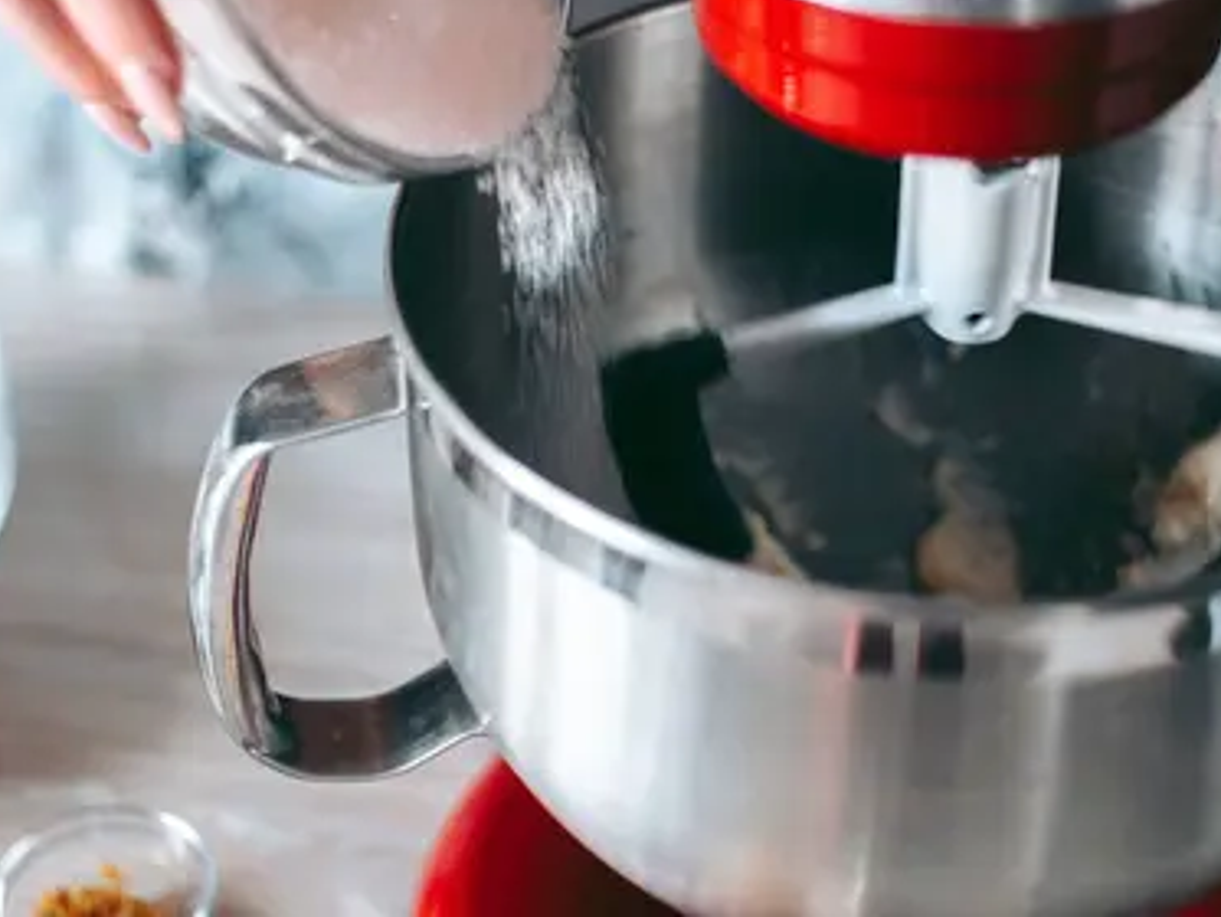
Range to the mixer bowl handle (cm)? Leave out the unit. 69.9
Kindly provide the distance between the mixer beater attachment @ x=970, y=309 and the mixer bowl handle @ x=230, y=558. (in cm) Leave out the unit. 15.4
